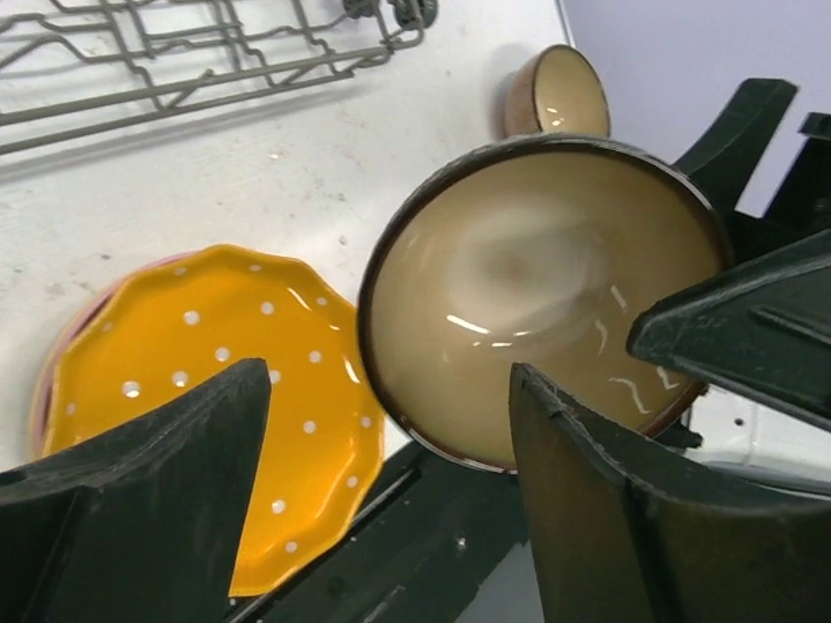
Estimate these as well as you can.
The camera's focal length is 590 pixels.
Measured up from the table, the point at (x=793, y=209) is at 30.5 centimetres.
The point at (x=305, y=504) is 5.3 centimetres above the table.
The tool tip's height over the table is 25.8 centimetres.
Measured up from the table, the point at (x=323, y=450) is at 5.4 centimetres.
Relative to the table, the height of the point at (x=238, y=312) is 5.1 centimetres.
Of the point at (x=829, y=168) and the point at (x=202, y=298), the point at (x=829, y=168) is higher.
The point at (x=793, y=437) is 22.2 centimetres above the table.
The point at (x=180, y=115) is 0.0 centimetres above the table.
